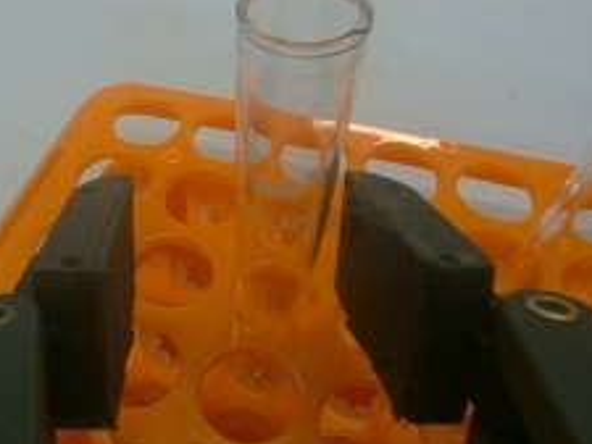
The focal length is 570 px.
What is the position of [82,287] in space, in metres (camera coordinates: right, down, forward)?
(-0.026, 0.008, 0.068)

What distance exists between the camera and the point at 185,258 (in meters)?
0.126

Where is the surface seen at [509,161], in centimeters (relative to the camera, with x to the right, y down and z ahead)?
(5.4, -1.6, 15.8)

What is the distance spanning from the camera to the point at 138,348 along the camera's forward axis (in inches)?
4.32

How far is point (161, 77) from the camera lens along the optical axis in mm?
242

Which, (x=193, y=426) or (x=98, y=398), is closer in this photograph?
(x=98, y=398)

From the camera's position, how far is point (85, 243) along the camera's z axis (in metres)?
0.074

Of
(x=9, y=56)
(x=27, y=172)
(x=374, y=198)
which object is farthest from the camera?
(x=9, y=56)

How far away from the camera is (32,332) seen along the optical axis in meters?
0.064

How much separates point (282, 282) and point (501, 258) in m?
0.053

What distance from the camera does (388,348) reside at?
0.084 metres

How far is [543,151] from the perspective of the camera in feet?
0.785

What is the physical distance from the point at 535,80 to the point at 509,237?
0.158 meters

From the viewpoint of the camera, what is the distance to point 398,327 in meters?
0.081

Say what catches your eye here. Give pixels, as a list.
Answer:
- orange rack [167,135]
- clear glass tube [303,109]

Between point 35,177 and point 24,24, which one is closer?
point 35,177

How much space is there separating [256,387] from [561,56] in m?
0.244

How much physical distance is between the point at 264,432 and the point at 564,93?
22.1 centimetres
